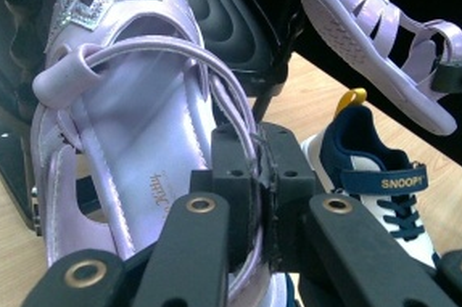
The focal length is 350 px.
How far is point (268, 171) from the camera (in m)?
0.097
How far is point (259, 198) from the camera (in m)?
0.096
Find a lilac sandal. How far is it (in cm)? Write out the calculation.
Pixel: (127, 84)
Edge pixels: (34, 121), (245, 97)
Apparent size = √((245 − 34)² + (121 − 97)²) = 212 px
Actual size ≈ 7.4 cm
Distance = focal length × actual size / apparent size = 350 × 7.4 / 212 = 12.2 cm
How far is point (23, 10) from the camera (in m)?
0.161
